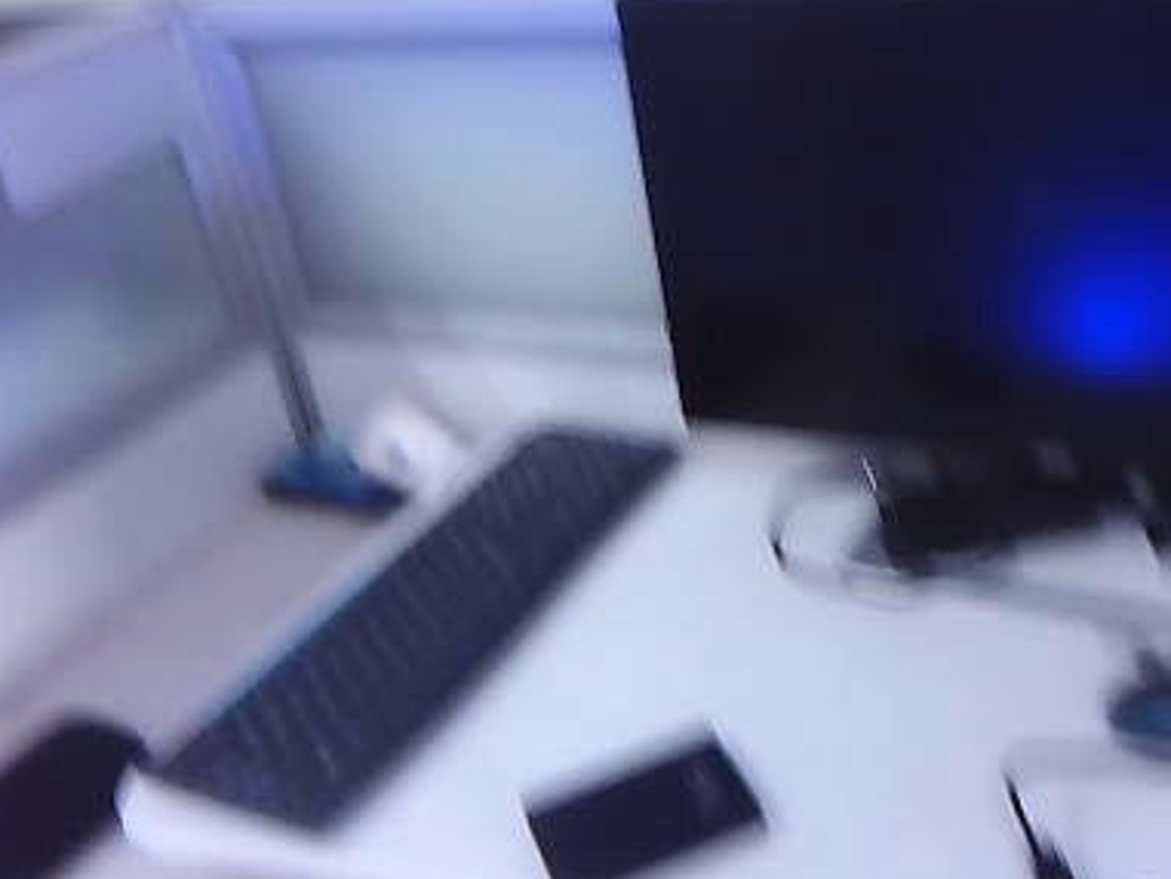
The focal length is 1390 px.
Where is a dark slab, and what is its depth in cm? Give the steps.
Position in the image: (643, 815)
Endpoints: (541, 860), (744, 778)
Apparent size = sqrt((744 - 541)^2 + (860 - 778)^2) = 219 px
Physical size ≈ 11.9 cm
Depth = focal length * physical size / apparent size = 1390 * 11.9 / 219 = 75.5 cm
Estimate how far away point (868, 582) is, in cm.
95.4
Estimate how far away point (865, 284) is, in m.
0.890
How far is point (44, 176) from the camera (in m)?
1.035
